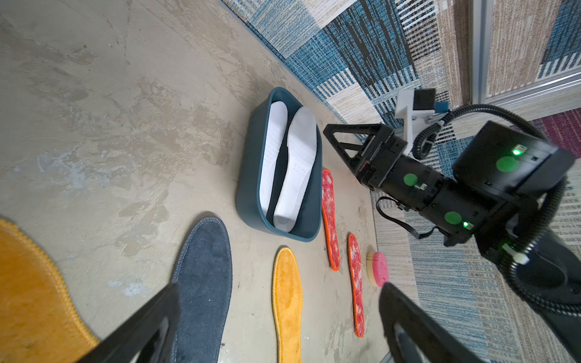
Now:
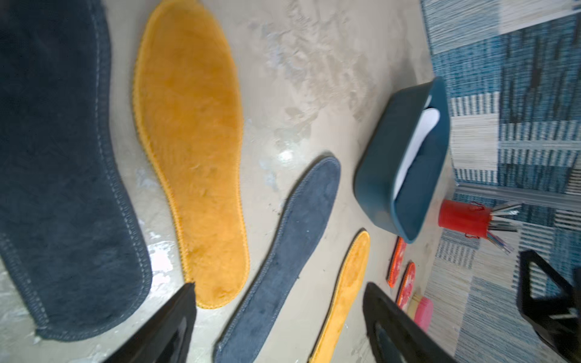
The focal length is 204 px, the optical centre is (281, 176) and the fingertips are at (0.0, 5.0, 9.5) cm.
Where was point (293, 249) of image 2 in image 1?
[198, 329]
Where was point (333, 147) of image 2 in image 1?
[204, 205]
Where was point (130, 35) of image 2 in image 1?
out of view
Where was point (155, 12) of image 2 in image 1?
out of view
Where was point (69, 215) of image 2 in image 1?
out of view
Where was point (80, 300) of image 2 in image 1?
out of view
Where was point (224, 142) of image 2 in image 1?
[33, 308]
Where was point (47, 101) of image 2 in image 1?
out of view
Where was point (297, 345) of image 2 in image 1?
out of view
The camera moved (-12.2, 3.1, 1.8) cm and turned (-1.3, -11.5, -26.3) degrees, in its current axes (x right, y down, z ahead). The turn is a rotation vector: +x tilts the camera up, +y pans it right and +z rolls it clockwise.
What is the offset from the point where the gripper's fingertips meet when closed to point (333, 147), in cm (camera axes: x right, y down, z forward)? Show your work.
Same point in image 1: (204, 205)
Lens distortion: small
With the camera's turn undone = (204, 205) rotated by (1.3, 11.5, 26.3) degrees = (243, 173)
Parallax in x = 243 - 333 = -90 px
Pixels from centre = 243 - 281 = -38 px
Depth = (focal length * move right - pixels from centre * move ahead) / parallax = (204 * (-12.2) - (-38) * 1.8) / (-90) = (-2488.8 - (-68.4)) / (-90) = -2420.4 / (-90) = 26.9 cm
Right of the camera: about 6.8 cm
Down from the camera: about -3.6 cm
From the fingertips = (right, down, depth) - fingertips = (6.8, -3.6, 26.9) - (0.0, 5.0, 9.5) = (6.8, -8.6, 17.4) cm
Between the fingers? no
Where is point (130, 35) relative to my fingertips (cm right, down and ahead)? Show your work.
Same point in image 1: out of view, so can't triangulate
Depth: about 13.0 cm
Right of the camera: about -9.7 cm
Down from the camera: about -8.4 cm
From the fingertips = (right, down, depth) - fingertips = (-9.7, -8.4, 13.0) - (0.0, 5.0, 9.5) = (-9.7, -13.4, 3.5) cm
Between the fingers? no
